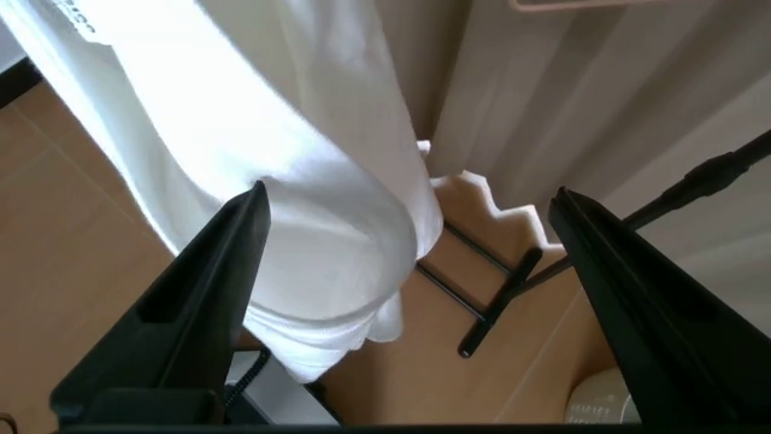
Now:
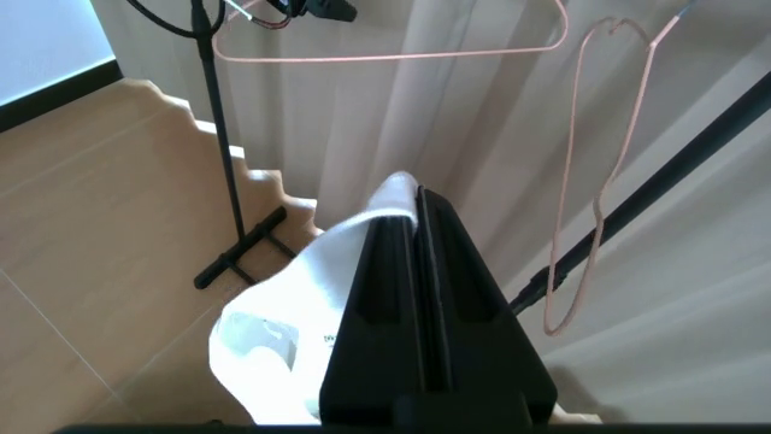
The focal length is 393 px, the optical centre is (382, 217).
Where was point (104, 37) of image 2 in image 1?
out of view
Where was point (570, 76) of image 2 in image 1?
out of view
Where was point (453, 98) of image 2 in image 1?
out of view
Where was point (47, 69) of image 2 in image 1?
out of view
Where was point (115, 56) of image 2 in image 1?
out of view
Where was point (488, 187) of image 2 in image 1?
[606, 68]
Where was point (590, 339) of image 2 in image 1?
[720, 248]
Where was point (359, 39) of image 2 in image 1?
out of view
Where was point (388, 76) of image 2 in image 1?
out of view
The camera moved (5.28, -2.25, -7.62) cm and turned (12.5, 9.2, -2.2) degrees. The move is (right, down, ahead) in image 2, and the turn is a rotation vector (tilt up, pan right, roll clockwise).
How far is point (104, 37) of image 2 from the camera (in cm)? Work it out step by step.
In image 1: out of view, so can't triangulate
Estimated depth ≈ 148.5 cm
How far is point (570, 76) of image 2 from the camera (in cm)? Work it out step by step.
In image 1: out of view, so can't triangulate
Estimated depth ≈ 60.1 cm
